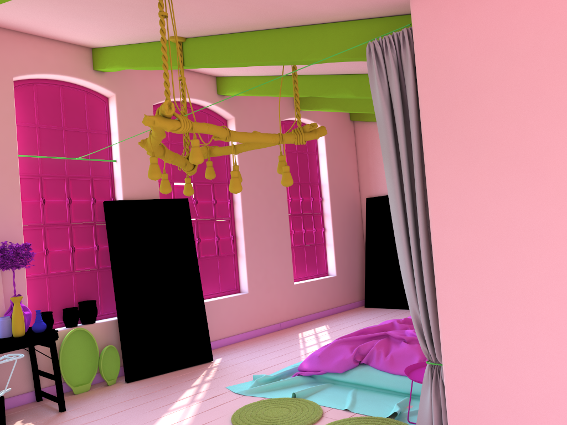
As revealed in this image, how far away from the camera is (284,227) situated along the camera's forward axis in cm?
853

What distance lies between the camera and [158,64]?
204 inches

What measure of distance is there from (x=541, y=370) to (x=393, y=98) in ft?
5.61

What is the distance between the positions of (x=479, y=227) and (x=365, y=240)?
7676 millimetres

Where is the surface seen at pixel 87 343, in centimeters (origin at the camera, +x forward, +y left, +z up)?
(573, 228, -147)

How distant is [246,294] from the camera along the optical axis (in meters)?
7.75

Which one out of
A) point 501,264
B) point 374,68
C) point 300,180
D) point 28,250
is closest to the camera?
point 501,264

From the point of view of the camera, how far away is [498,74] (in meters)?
2.53

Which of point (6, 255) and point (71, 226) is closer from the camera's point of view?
point (6, 255)

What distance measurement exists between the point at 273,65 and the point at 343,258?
6004mm

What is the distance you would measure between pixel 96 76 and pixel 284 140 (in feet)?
11.0

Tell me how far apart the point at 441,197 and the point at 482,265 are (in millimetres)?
434

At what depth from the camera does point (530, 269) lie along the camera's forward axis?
96.5 inches

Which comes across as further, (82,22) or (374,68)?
(82,22)

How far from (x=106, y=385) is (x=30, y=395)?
0.80m

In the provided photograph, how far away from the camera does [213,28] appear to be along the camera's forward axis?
14.1ft

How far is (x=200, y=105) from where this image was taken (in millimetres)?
7635

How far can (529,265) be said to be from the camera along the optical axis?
2.46 m

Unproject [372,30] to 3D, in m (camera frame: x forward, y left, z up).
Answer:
(3.41, -0.62, 1.30)

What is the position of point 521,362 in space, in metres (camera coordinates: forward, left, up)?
(2.50, -1.21, -0.74)

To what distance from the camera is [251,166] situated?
8.06m

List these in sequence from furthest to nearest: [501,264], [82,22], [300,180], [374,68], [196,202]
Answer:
[300,180]
[196,202]
[82,22]
[374,68]
[501,264]

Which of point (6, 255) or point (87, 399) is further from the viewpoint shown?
point (87, 399)
